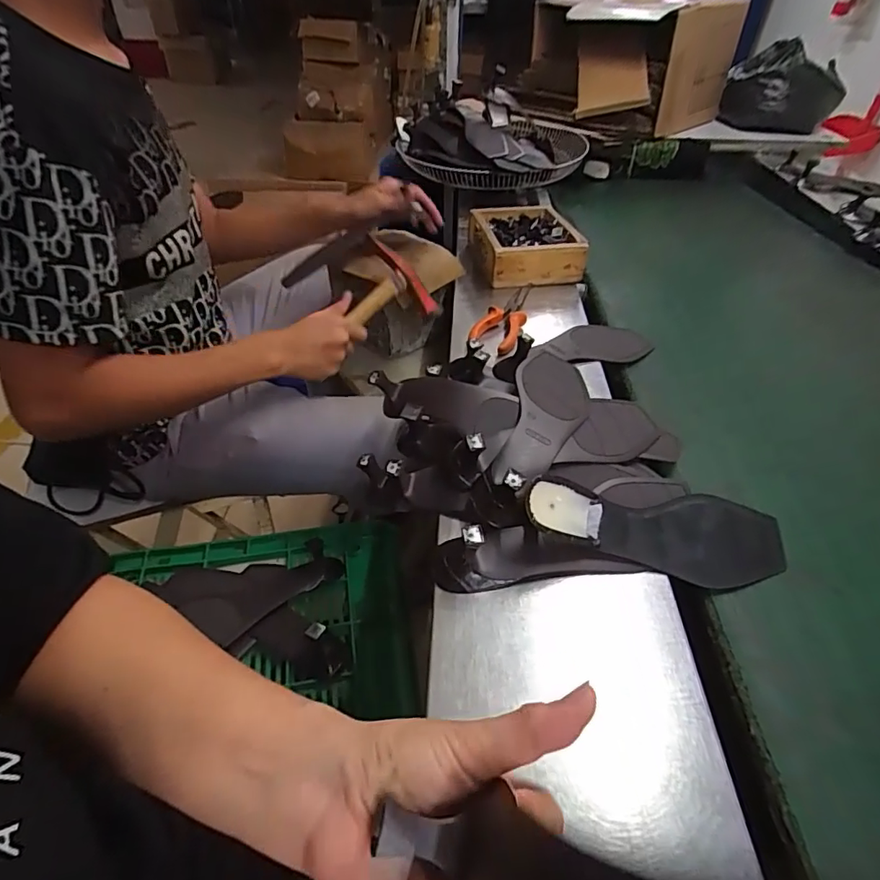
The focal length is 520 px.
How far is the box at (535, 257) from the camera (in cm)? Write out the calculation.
Edges: (469, 246), (588, 246)
Actual size: about 20.0 cm
Apparent size = 588 - 469 = 119 px
Distance from the camera = focal length * actual size / apparent size = 520 * 20.0 / 119 = 87.4 cm
